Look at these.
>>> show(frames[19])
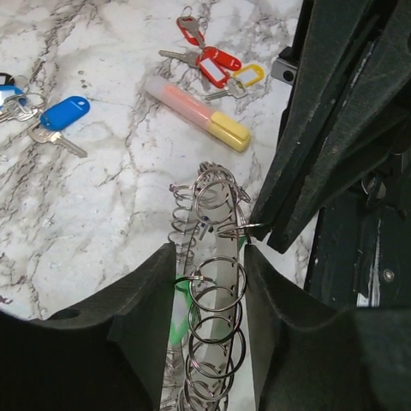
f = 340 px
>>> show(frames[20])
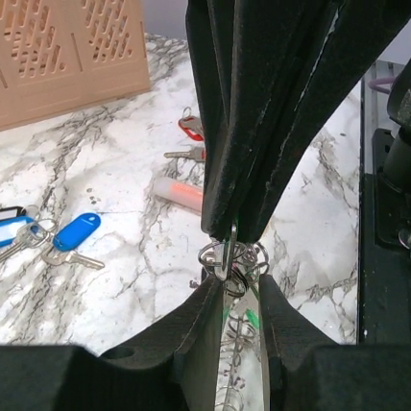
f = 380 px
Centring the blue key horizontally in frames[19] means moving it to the right.
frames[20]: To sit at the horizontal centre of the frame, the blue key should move right.
